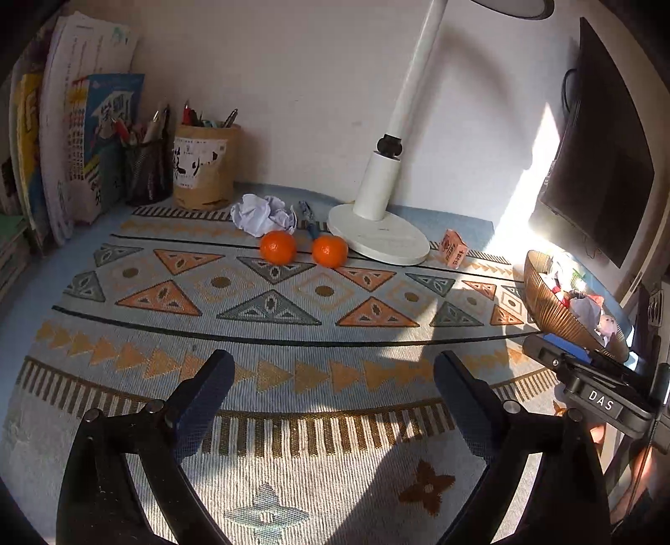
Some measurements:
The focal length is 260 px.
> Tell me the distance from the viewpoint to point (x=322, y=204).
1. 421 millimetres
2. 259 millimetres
1
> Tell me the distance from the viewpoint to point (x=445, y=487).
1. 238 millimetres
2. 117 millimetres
2
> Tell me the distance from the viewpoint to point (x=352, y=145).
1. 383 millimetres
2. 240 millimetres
1
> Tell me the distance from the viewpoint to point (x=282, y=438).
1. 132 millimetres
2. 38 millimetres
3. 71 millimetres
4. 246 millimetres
1
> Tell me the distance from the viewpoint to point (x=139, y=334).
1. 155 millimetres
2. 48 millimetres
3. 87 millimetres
1
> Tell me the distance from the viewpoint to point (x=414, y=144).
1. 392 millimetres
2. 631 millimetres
1
